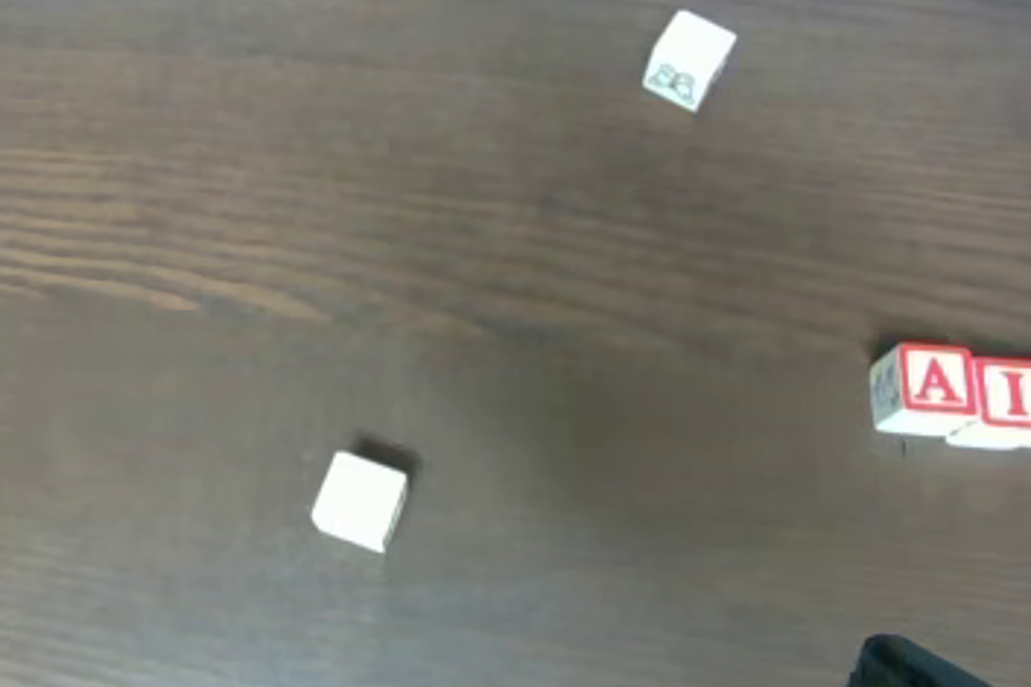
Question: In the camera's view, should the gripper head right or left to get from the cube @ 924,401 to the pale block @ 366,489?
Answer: left

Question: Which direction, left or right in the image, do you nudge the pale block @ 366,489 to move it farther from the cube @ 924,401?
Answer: left

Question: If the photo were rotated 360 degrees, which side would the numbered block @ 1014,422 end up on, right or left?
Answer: right

